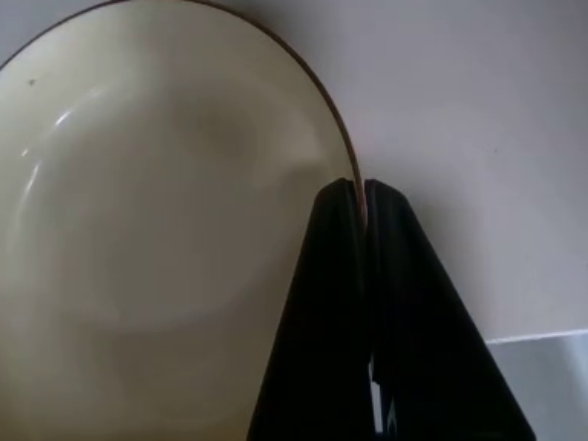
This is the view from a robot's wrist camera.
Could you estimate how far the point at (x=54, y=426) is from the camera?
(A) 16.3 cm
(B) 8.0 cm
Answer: A
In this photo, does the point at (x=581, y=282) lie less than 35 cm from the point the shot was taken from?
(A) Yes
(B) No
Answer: A
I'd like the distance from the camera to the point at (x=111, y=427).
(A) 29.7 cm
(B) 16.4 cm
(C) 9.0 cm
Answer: B
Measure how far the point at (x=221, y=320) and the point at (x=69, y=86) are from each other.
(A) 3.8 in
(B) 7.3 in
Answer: A
